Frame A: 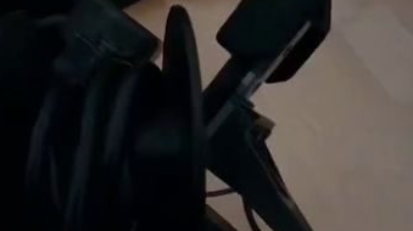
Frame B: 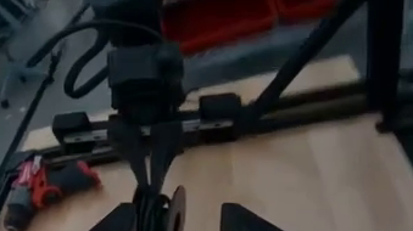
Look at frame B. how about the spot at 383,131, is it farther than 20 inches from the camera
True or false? true
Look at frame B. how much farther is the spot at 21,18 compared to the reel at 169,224 about 93.8 inches
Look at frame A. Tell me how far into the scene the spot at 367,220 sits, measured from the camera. about 12.0 inches
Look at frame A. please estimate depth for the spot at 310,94 about 14.4 inches
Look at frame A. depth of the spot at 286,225 about 6.7 inches
